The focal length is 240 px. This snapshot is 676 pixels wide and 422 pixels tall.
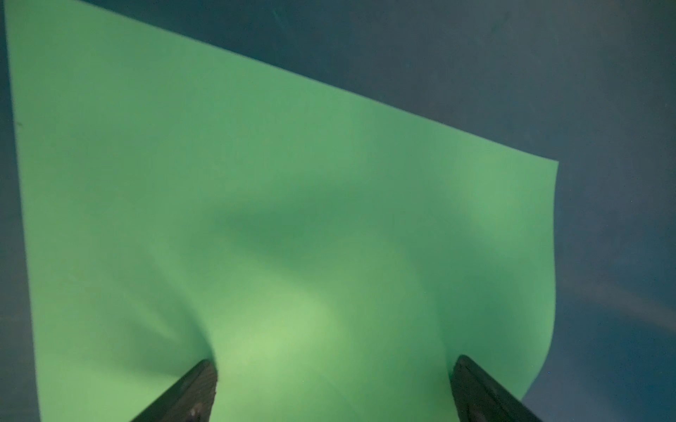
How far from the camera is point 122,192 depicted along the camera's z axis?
7.2 cm

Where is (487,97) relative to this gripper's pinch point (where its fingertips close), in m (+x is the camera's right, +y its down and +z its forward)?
(0.062, -0.097, 0.001)

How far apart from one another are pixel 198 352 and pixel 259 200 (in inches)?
2.36

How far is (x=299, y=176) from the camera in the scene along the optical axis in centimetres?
8.4

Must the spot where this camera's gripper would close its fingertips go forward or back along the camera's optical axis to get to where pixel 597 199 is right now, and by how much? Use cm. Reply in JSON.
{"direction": "forward", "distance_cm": 3.2}

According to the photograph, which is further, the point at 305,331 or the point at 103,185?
the point at 305,331

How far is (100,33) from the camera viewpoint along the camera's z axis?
6.2 cm

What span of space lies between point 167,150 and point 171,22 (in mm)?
32

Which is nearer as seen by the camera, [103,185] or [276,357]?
[103,185]

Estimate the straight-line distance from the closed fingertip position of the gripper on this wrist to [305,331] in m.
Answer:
0.015

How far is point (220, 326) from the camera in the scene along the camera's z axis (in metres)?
0.091

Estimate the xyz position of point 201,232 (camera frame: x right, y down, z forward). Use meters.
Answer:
(-0.046, 0.004, 0.081)

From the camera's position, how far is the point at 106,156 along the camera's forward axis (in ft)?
0.225

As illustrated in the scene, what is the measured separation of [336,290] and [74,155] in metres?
0.093

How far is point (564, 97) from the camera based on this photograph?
0.105 metres

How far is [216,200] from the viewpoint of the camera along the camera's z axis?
0.261 ft

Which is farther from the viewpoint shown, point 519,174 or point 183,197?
point 519,174

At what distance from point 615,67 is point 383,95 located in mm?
116

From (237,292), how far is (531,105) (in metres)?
0.142

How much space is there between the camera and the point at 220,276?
86mm

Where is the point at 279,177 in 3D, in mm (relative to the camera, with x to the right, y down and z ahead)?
(-20, -13, 83)

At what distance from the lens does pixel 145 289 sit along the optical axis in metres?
0.081

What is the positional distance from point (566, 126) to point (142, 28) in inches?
6.50

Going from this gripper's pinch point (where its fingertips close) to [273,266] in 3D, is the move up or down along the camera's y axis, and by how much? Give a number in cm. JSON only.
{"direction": "up", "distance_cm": 3.4}

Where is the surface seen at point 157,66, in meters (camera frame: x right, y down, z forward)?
(-0.050, -0.040, 0.067)
